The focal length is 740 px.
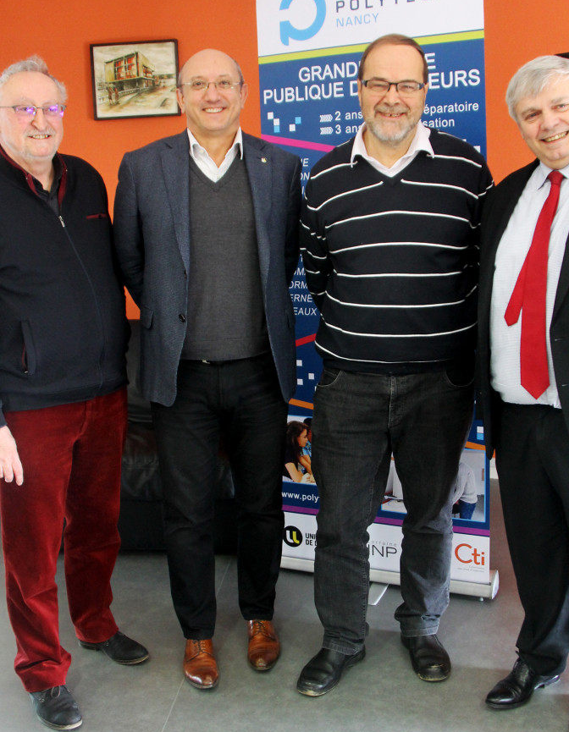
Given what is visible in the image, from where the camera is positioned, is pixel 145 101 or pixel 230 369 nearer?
pixel 230 369

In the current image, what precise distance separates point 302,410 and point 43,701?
1374mm

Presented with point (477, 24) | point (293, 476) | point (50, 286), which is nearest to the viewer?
point (50, 286)

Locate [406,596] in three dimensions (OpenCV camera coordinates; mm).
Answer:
(403, 757, 2446)

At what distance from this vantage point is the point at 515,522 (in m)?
2.12

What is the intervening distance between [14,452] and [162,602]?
1165mm

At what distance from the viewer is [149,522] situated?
325 centimetres

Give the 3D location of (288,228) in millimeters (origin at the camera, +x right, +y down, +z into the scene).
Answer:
(13, -446, 2382)

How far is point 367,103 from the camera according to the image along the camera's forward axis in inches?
82.5

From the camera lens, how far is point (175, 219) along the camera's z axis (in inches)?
85.2

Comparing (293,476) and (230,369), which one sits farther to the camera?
(293,476)

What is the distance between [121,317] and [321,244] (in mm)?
652

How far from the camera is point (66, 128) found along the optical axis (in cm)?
428

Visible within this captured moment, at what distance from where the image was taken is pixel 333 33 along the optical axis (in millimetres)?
2669

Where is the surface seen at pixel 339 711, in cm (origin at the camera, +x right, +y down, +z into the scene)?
(17, 104, 225)

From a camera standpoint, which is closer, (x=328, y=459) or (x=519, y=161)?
(x=328, y=459)

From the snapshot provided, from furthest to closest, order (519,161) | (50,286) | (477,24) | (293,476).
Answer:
(519,161), (293,476), (477,24), (50,286)

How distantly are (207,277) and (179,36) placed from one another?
243 cm

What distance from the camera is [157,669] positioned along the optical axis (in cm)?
250

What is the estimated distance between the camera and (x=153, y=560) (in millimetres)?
3307

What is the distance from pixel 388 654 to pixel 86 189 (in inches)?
71.5

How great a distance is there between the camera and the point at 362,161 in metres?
2.14

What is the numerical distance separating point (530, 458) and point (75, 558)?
1482 millimetres
